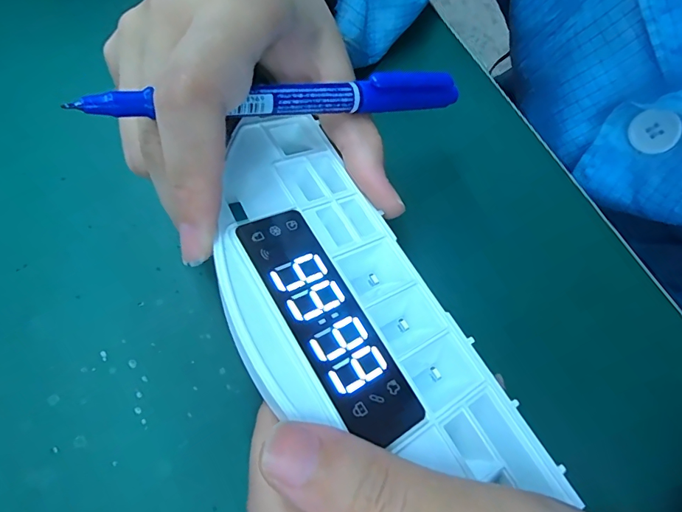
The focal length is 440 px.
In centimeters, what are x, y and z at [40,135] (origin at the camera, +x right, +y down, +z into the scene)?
(-14.5, -5.8, 21.3)

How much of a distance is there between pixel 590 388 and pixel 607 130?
0.391 feet

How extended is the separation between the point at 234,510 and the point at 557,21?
9.83 inches

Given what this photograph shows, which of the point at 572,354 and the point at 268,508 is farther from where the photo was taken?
the point at 572,354

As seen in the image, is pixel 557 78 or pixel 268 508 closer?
pixel 268 508

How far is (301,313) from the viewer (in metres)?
0.126

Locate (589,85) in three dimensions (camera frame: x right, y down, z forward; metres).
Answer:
(0.114, -0.078, 0.204)

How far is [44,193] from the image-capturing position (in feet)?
0.659

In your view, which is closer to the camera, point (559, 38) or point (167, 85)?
point (167, 85)

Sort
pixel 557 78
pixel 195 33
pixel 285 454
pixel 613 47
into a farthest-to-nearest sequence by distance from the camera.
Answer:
pixel 557 78, pixel 613 47, pixel 195 33, pixel 285 454

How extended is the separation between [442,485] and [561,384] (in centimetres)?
13.1

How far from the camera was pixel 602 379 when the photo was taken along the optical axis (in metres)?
0.200

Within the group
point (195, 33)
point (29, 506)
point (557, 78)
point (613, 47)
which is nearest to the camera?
point (195, 33)

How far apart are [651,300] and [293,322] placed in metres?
0.173

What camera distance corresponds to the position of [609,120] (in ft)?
0.674

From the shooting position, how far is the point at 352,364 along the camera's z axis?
0.123 metres

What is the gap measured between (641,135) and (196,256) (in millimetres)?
200

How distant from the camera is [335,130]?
0.528 ft

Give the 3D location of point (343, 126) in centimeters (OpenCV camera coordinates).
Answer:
(0.1, -4.7, 16.0)

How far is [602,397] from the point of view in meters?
0.196

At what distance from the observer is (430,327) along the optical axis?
0.481ft

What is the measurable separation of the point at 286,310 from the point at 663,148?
0.611ft

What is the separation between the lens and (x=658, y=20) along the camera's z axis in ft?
0.565
